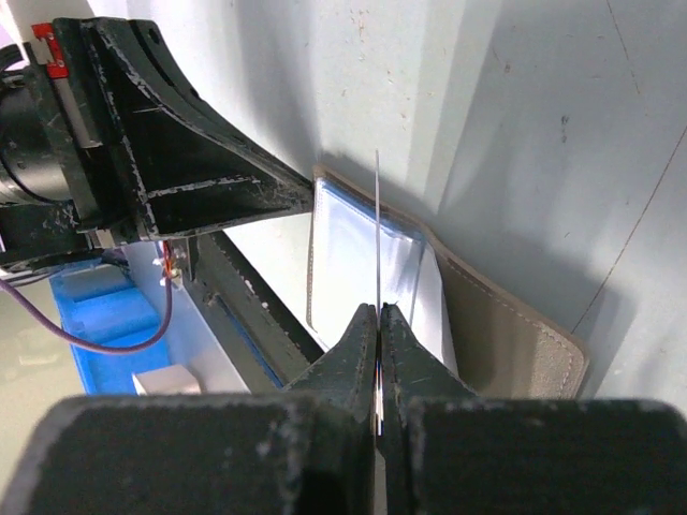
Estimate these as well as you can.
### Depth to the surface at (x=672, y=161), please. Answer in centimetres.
10.6 cm.

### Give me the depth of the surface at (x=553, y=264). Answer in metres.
0.141 m.

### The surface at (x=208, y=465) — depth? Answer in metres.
0.032 m.

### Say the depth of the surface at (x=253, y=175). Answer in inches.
9.2 in.

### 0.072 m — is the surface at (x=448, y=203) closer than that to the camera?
No.

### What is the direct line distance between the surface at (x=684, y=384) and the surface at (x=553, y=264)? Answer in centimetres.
4.8 cm.

